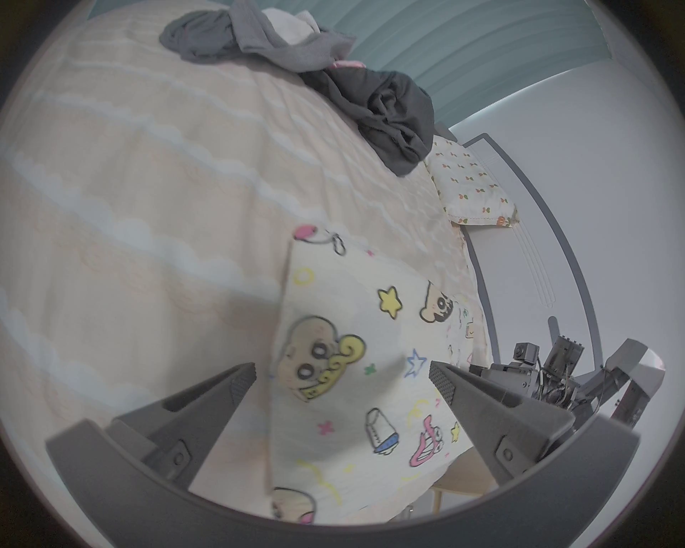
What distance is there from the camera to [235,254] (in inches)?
4.04

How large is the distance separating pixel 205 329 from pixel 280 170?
0.139 meters

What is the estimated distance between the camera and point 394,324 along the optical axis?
0.388 ft

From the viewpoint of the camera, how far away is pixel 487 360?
489 millimetres

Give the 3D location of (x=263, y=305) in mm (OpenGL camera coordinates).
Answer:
(-47, -19, -105)

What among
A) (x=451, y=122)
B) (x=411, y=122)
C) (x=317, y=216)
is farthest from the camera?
(x=451, y=122)

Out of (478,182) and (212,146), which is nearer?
(212,146)

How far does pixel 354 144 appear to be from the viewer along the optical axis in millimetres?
286

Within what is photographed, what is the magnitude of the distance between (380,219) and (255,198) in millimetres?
161

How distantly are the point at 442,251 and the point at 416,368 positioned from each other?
0.361 meters

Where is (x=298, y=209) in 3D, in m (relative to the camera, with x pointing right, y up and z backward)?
(-0.036, 0.054, -0.148)

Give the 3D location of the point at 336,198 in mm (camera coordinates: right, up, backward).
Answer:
(-6, 80, -187)

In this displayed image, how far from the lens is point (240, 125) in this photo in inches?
5.12

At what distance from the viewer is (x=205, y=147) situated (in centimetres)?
10.3

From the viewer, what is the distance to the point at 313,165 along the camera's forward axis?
0.181 metres

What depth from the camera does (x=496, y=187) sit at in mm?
669

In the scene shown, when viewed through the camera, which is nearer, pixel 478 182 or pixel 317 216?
pixel 317 216

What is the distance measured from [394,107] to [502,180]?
90.5 centimetres

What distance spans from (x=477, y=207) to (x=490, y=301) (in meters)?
0.407

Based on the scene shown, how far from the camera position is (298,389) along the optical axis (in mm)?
86

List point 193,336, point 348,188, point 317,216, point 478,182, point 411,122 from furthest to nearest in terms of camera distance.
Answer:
1. point 478,182
2. point 411,122
3. point 348,188
4. point 317,216
5. point 193,336

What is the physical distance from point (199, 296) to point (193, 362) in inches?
1.32

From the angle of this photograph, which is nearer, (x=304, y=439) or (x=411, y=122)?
(x=304, y=439)
